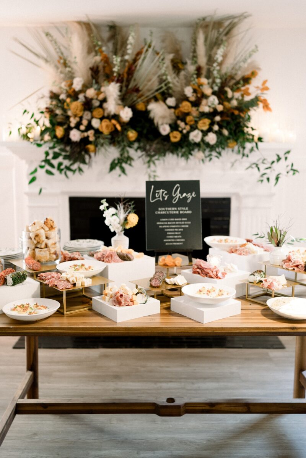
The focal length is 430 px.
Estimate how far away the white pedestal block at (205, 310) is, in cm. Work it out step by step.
Endpoints: (170, 307), (240, 312)
Physical size ≈ 26.5 cm
Apparent size = √((240 - 170)² + (312 - 307)²) = 70 px
Distance = focal length × physical size / apparent size = 430 × 26.5 / 70 = 162.8 cm
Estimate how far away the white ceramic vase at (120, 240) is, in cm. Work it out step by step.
Endpoints: (111, 240), (128, 240)
Physical size ≈ 9.0 cm
Apparent size = 128 - 111 = 17 px
Distance = focal length × physical size / apparent size = 430 × 9.0 / 17 = 227.6 cm
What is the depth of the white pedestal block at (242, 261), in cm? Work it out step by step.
Endpoints: (209, 254), (268, 259)
Physical size ≈ 29.0 cm
Apparent size = √((268 - 209)² + (259 - 254)²) = 59 px
Distance = focal length × physical size / apparent size = 430 × 29.0 / 59 = 211.4 cm
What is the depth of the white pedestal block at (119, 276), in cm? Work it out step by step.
Endpoints: (90, 286), (151, 276)
Physical size ≈ 27.5 cm
Apparent size = √((151 - 90)² + (286 - 276)²) = 62 px
Distance = focal length × physical size / apparent size = 430 × 27.5 / 62 = 190.7 cm
